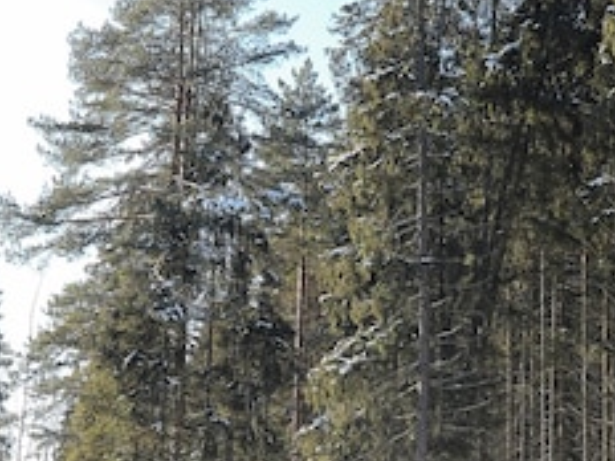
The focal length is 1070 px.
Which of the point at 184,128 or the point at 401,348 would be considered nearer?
the point at 401,348

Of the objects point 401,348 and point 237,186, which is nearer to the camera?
point 401,348

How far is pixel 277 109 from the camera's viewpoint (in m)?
29.0

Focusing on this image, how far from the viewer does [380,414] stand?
22.0m

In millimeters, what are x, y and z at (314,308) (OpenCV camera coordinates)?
(216, 2571, 35006)

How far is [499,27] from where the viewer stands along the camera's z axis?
982 inches

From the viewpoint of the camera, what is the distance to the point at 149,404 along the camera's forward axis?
1096 inches

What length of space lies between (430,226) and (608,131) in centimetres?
488

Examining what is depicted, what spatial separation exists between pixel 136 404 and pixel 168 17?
1052 cm

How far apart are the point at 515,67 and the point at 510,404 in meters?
8.86

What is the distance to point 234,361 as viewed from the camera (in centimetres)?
2856

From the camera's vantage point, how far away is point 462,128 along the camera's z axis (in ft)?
77.1

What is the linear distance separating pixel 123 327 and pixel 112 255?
188cm

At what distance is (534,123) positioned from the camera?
24251 millimetres

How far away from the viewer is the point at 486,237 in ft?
82.3

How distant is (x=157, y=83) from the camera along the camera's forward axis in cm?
2930

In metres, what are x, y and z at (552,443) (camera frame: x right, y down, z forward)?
(6.38, 5.55, 27.65)

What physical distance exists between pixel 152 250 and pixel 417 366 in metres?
8.98

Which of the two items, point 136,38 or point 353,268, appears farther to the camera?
point 136,38

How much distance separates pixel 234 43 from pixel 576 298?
11402mm

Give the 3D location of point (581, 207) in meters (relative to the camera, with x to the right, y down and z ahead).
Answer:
(6.45, -0.52, 25.31)
